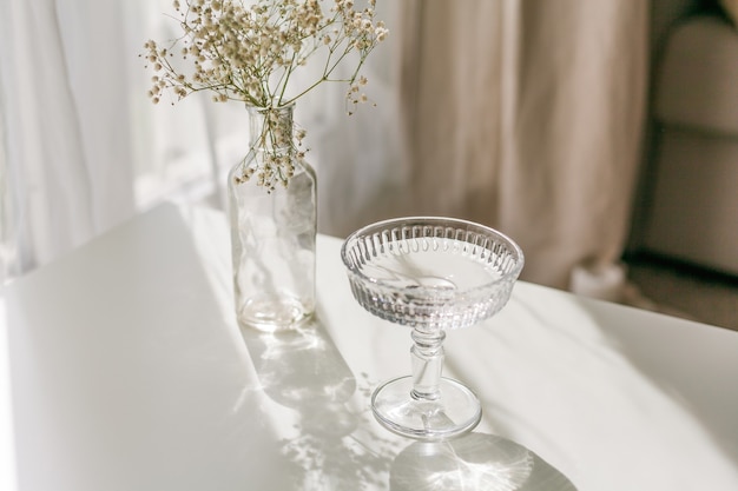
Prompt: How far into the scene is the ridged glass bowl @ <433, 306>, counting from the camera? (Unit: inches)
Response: Around 32.0 inches.

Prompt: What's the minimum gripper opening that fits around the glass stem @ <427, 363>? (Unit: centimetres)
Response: Around 1.8 centimetres.

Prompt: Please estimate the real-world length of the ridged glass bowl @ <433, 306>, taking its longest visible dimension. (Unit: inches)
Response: Around 5.6 inches.

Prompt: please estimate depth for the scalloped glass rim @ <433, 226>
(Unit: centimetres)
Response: Around 92.5 centimetres.

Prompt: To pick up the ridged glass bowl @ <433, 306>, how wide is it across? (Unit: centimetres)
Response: Around 8.9 centimetres.

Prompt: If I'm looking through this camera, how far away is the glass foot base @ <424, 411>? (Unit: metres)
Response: Around 0.862 metres.

